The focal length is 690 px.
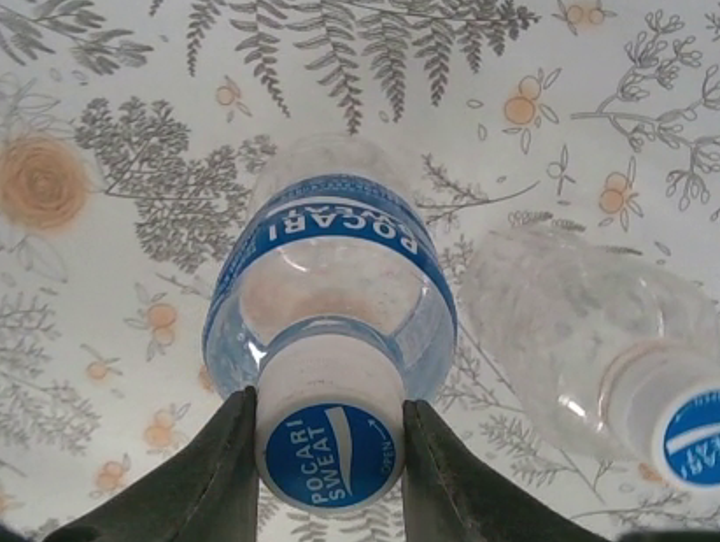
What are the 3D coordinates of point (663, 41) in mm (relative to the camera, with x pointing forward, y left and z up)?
(298, -127, 96)

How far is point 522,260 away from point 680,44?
0.369 feet

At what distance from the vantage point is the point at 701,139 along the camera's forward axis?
0.307m

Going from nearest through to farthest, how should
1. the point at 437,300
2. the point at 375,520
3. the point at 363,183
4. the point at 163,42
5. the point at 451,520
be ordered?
the point at 451,520 → the point at 437,300 → the point at 363,183 → the point at 163,42 → the point at 375,520

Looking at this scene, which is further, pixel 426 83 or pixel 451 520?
pixel 426 83

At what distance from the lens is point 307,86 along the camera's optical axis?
0.297m

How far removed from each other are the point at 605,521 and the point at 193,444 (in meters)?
0.299

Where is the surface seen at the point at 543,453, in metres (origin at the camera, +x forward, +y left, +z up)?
(0.335, -0.090, -0.090)

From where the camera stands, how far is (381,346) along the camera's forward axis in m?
0.147

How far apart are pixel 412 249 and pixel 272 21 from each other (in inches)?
6.55

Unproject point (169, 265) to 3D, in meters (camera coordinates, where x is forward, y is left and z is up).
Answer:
(0.311, 0.087, 0.002)

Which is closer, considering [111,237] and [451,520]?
[451,520]

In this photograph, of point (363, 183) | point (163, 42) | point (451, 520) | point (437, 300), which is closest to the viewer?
point (451, 520)

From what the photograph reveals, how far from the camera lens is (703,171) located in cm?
31.0

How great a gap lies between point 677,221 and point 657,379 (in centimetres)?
16.9

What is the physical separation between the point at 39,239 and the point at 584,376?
9.46 inches

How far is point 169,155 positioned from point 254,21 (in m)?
0.066

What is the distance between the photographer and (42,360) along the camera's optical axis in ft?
1.045

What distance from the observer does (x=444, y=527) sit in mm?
76

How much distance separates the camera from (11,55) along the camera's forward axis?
0.291 metres

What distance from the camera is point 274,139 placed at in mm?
301

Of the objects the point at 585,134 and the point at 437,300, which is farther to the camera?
the point at 585,134

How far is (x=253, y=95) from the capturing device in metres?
0.297
